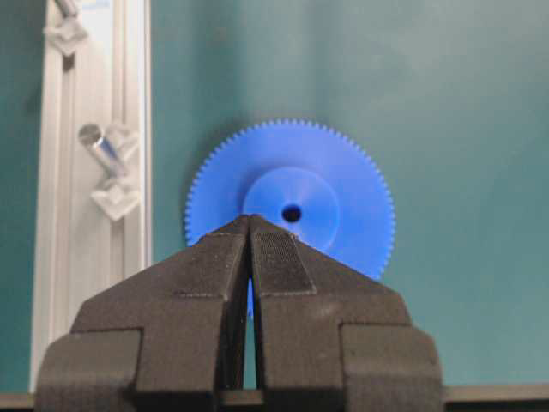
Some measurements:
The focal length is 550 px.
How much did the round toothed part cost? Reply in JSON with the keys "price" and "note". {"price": null, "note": "The price can't be told from the photo."}
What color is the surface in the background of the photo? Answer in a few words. Dark teal green
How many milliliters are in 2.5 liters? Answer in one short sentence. There are 2500 milliliters in 2.5 liters.
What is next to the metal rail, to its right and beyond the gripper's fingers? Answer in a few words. A blue gear
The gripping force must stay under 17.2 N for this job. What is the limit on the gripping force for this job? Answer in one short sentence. The gripping force must stay under 17.2 N.
What depth does the camera see the gear @ (x=343, y=202) at in centimeters? Just the number. 33.1
